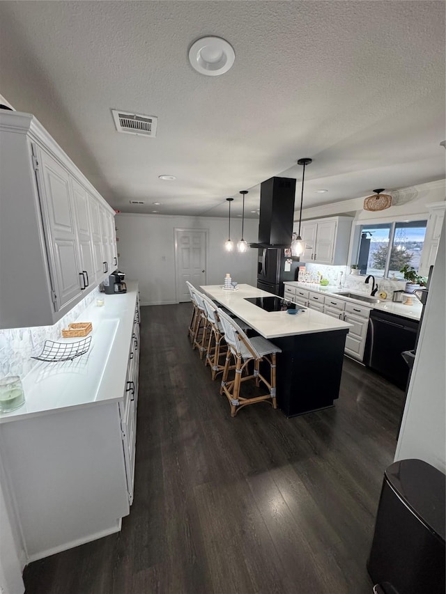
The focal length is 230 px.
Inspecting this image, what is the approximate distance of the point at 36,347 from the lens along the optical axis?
5.57 ft

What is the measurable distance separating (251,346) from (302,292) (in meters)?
2.83

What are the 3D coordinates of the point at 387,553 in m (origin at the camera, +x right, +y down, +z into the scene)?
(0.78, 1.22, 1.10)

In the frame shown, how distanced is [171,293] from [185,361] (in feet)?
11.7

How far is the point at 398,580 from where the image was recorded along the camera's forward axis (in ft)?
3.47

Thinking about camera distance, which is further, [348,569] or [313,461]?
[313,461]

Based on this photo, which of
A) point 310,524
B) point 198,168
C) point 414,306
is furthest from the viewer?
point 414,306

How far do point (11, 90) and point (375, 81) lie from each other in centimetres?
192

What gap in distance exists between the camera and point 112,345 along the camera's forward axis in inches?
79.0

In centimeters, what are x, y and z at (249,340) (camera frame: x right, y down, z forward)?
(27, 46, 241)

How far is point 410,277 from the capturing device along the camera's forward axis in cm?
327

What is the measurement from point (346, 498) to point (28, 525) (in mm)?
1954

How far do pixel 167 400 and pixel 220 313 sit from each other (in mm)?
1161

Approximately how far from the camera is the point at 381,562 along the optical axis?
114 centimetres

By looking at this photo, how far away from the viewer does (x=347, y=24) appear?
0.85 m

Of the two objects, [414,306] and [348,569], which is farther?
[414,306]

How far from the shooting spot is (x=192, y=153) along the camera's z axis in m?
2.12

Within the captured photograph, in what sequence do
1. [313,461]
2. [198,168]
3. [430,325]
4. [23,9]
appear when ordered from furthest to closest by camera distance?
[198,168] → [313,461] → [430,325] → [23,9]

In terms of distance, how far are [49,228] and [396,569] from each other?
2.25 metres

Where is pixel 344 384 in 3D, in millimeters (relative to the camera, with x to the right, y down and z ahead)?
(1558, 1116, 2977)

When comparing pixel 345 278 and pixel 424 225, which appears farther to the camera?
pixel 345 278

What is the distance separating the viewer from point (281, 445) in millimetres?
2043

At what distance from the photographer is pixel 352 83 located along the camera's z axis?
118 cm
